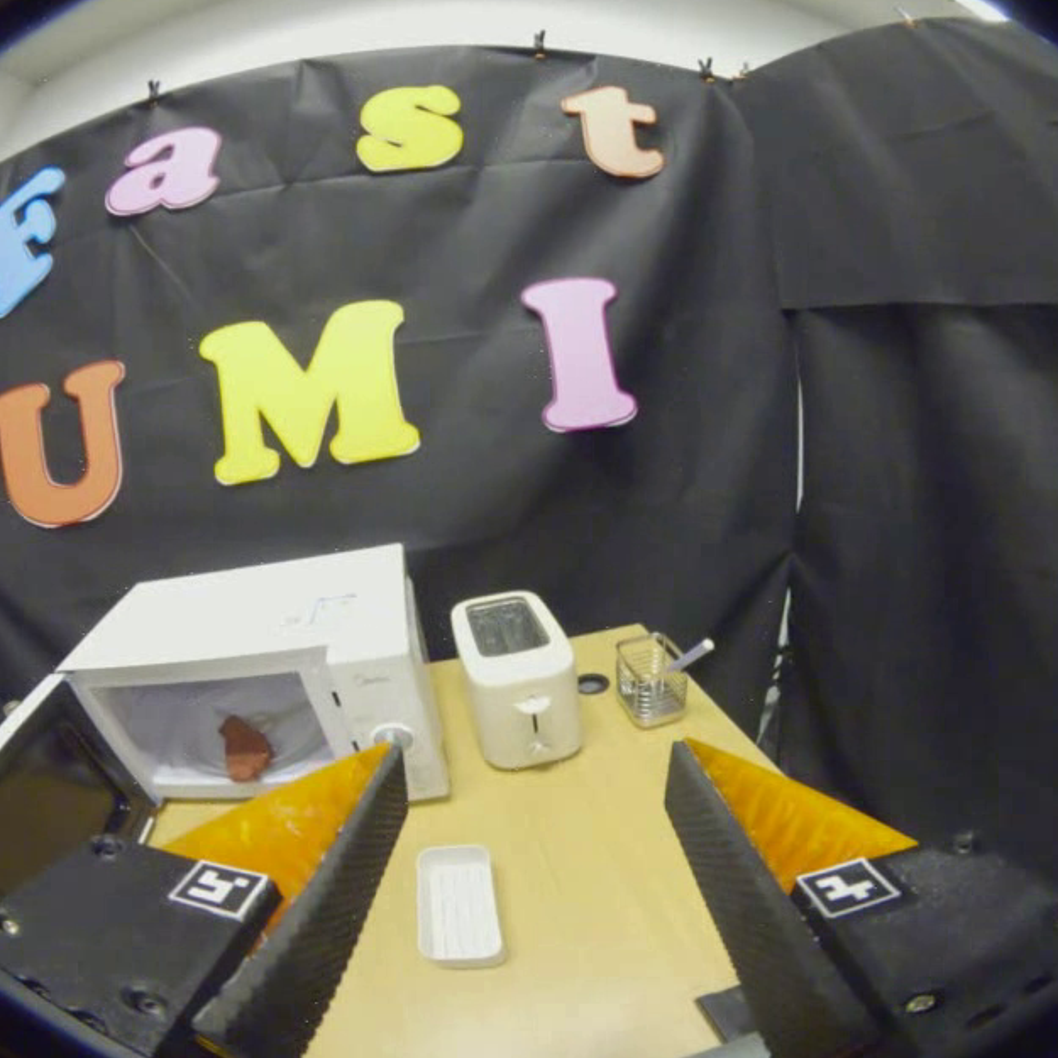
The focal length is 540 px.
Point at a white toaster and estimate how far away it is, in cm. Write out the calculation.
Location: (515, 650)
Endpoints: (469, 689), (575, 665)
Apparent size = sqrt((575 - 469)^2 + (689 - 665)^2) = 109 px
Real size: about 12.1 cm
Distance from the camera = focal length * real size / apparent size = 540 * 12.1 / 109 = 59.9 cm
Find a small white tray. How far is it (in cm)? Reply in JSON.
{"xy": [462, 938], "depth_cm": 35.5}
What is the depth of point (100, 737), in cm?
43.8
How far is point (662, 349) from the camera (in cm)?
92.5
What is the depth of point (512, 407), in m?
0.902
